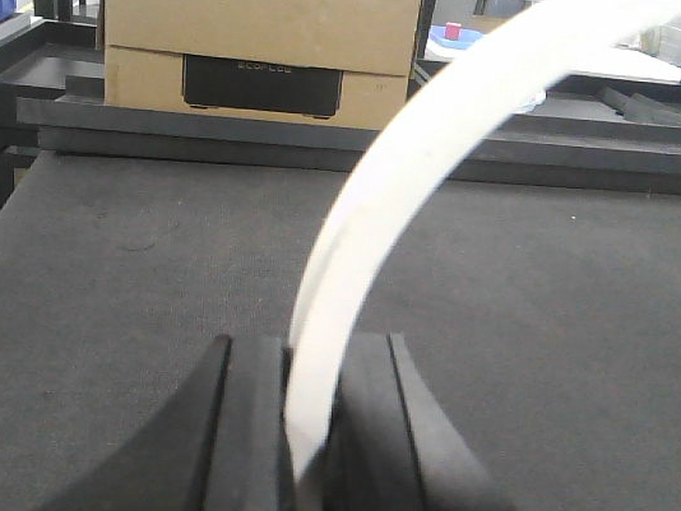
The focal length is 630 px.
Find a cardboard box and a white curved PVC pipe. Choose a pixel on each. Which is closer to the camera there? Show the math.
Cardboard box: at (232, 41), depth ≈ 91.5 cm
White curved PVC pipe: at (531, 52), depth ≈ 8.7 cm
Compare the depths: 8.7 < 91.5
Closer to the camera: white curved PVC pipe
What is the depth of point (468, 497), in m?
0.072
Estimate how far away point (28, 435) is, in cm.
47.7
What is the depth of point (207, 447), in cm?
7.8
